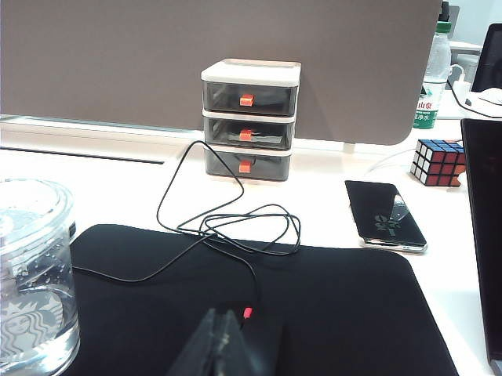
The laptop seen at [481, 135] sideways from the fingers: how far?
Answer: 19.7 cm right
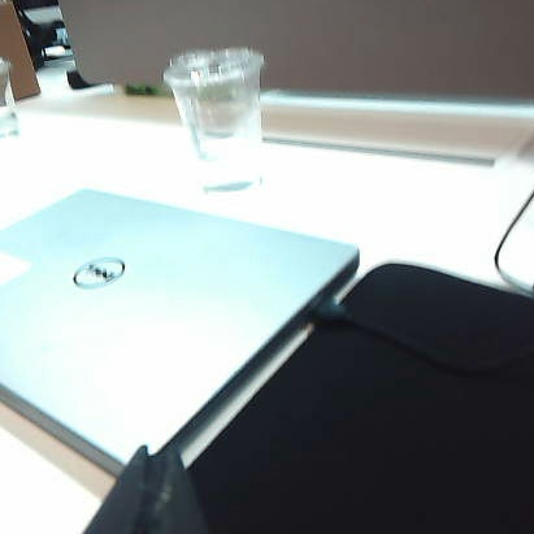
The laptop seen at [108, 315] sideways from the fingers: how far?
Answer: 6.8 cm left
